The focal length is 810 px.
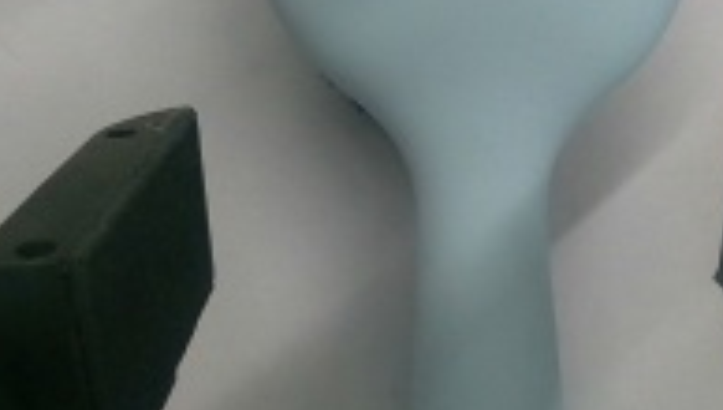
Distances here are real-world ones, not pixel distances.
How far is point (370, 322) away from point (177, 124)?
5.6 cm

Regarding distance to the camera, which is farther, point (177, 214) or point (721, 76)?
point (721, 76)

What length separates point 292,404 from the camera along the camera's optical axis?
139 millimetres

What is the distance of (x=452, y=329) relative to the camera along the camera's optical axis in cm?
10.6

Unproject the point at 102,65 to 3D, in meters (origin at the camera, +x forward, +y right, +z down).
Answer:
(0.151, -0.047, -0.025)

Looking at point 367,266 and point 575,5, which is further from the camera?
point 367,266

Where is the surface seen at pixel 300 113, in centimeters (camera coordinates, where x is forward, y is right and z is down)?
(15.0, -1.1, -1.7)

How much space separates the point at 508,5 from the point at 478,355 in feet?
0.155

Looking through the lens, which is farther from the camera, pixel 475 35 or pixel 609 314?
pixel 609 314

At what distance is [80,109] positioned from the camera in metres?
0.149

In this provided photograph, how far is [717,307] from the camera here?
144 mm

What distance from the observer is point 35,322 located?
75 millimetres

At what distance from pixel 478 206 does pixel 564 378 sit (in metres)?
0.050

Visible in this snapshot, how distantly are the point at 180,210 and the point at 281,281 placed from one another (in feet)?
0.150

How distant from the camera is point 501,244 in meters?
0.106

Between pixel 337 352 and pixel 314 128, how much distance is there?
4.1 centimetres

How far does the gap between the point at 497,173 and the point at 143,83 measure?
0.074 meters

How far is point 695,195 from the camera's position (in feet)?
0.487

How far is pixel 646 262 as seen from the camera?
14.6 cm

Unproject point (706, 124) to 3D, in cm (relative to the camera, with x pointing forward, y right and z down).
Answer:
(15.2, 6.7, -1.6)

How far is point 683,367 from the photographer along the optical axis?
0.142 meters
